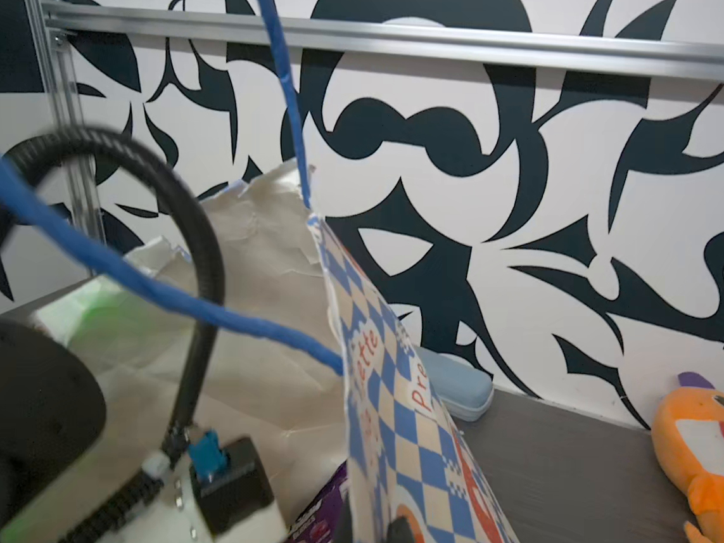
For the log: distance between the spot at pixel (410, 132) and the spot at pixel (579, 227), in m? 0.249 m.
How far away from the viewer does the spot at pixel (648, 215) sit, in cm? 48.4 cm.
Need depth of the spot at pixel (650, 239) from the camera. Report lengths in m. 0.491 m.
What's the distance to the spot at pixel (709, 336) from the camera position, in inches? 19.4 in.
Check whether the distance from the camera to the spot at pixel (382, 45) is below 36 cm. No.
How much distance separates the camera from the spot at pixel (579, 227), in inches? 20.5 in.
